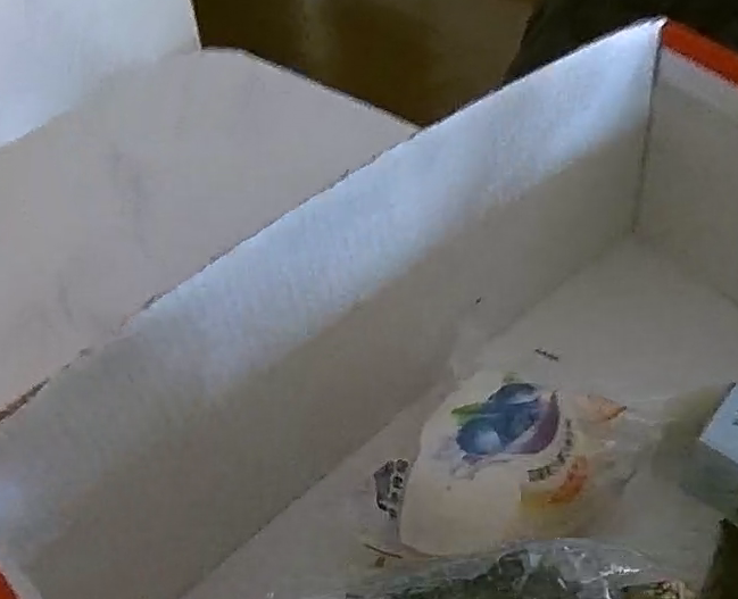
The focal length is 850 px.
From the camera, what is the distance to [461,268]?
0.963ft

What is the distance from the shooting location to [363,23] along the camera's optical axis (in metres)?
2.139

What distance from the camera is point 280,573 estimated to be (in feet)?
0.905

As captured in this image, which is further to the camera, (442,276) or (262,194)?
(262,194)

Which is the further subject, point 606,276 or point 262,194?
point 262,194

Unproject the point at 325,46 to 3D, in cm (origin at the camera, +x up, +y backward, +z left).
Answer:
(63.5, -207.2, 12.3)

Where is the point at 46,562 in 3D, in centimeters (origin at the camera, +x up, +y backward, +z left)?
(-6.9, -21.9, 9.3)

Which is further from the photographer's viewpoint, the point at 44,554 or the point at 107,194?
the point at 107,194

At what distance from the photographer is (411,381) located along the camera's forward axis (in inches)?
12.16

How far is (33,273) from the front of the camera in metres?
0.404

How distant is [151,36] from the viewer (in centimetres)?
125.1

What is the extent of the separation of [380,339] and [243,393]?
0.055 m

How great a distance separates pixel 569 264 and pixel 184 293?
17.9 cm

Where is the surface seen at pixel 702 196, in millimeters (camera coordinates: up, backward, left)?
(44, -318, -129)

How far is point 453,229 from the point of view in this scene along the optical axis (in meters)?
0.280

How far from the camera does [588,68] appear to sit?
0.919 ft

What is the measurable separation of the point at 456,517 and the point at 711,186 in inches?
6.77

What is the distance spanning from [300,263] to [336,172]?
0.192 metres

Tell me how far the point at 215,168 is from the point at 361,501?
0.217 metres

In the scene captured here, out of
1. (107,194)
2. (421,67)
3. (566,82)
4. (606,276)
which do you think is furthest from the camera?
(421,67)

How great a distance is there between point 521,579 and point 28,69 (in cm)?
118.8

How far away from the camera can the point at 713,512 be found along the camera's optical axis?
269 mm

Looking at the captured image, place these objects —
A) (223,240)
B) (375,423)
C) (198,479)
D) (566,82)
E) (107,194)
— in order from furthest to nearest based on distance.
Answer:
(107,194) > (223,240) > (375,423) > (566,82) > (198,479)
